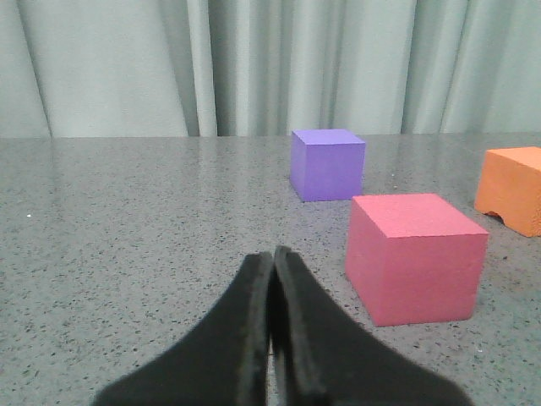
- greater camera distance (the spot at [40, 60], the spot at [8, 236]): the spot at [40, 60]
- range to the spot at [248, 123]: 0.659 m
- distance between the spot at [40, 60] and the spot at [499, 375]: 0.635 m
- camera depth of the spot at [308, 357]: 0.067 m
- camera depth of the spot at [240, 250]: 0.320 m
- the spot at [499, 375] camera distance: 0.211 m
